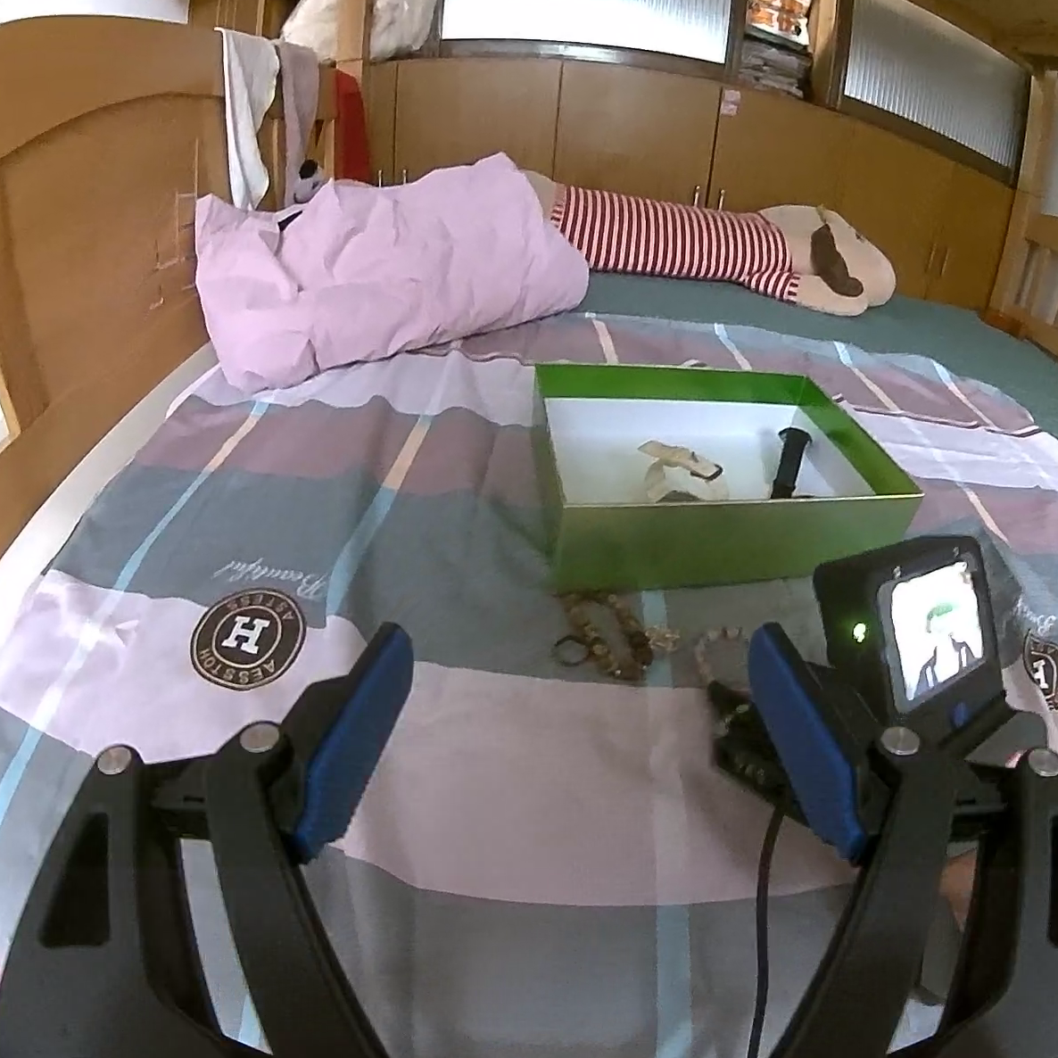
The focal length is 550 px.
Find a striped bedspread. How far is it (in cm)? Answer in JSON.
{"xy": [534, 895], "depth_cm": 19.5}
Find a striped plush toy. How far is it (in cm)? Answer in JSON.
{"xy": [802, 254], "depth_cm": 101.5}
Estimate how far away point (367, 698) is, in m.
0.089
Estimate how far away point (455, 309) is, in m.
0.638
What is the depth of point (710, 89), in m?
1.032
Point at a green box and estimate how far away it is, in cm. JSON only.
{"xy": [614, 541], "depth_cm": 32.5}
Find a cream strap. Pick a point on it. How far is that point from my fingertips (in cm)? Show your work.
Where the fingertips would meet: at (576, 628), depth ≈ 13.1 cm
Cream strap: at (708, 484), depth ≈ 37.8 cm
Forward = object depth - fingertip depth = 37.8 - 13.1 = 24.7 cm
Right of the fingertips ≈ 9.3 cm
Down from the fingertips ≈ -3.5 cm
Straight-line distance = sqrt(forward^2 + right^2 + down^2) = sqrt(24.7^2 + 9.3^2 + (-3.5)^2) = 26.6 cm
